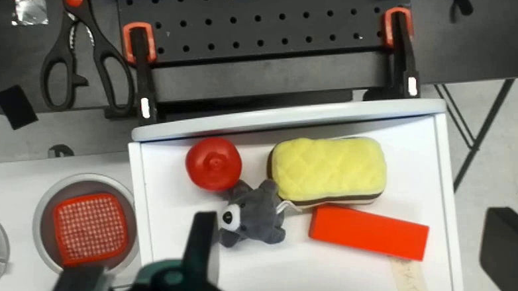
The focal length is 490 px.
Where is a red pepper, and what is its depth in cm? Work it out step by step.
Location: (213, 164)
Edge pixels: (185, 165), (242, 165)
Apparent span = 242 - 185 = 57 px
Actual span: about 3.9 cm
Distance from the camera = focal length * actual span / apparent span = 490 * 3.9 / 57 = 33.5 cm
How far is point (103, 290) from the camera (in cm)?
10.7
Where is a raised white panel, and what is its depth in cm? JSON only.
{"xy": [293, 118], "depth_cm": 33.6}
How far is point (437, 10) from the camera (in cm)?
54.1
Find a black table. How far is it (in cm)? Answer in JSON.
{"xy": [266, 78], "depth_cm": 51.6}
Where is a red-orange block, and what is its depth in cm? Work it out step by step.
Location: (370, 231)
Edge pixels: (311, 219), (426, 244)
Apparent span = sqrt((426 - 311)^2 + (244 - 219)^2) = 118 px
Actual span: about 9.3 cm
Distance from the camera = focal length * actual span / apparent span = 490 * 9.3 / 118 = 38.6 cm
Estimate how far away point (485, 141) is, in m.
1.303
